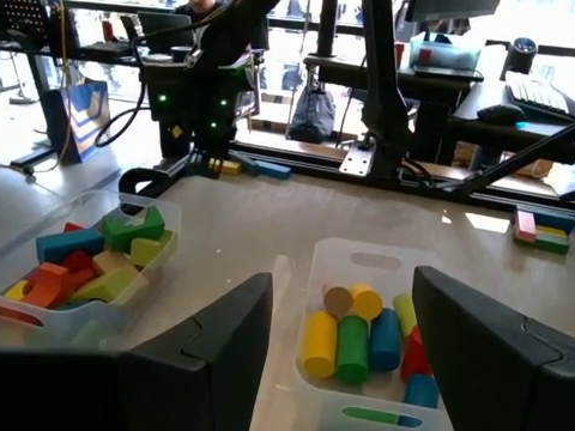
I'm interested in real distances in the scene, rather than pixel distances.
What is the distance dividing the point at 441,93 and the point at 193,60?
64.2cm

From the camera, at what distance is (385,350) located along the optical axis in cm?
36.0

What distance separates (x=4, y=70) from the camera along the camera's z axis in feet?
11.759

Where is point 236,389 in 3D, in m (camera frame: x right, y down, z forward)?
(-0.009, 0.032, 0.070)

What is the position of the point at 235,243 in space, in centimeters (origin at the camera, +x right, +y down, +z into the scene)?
(-7.4, 4.0, 55.2)

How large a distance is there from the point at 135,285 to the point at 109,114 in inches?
121.57

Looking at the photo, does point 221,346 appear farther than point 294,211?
No

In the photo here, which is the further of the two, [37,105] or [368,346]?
[37,105]

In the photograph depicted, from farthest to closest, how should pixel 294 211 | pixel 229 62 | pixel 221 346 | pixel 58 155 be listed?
pixel 58 155 → pixel 294 211 → pixel 229 62 → pixel 221 346

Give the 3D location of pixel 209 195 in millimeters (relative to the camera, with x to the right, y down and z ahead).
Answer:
(-134, -33, 668)

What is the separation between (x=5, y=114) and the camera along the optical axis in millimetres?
3498

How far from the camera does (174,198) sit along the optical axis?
0.652m

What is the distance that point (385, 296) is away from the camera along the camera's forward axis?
432 mm

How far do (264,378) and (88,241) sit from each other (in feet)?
0.788

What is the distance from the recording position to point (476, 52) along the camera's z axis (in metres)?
0.983

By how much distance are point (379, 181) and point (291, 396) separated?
1.545 ft

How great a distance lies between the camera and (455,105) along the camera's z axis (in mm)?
953

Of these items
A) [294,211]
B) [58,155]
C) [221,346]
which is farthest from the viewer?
[58,155]

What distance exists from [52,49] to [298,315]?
7.658 feet

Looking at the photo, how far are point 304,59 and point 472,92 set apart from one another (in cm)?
48.8

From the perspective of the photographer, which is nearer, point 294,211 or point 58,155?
point 294,211

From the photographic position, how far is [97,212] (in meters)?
0.496

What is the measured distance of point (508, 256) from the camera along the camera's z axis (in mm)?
569
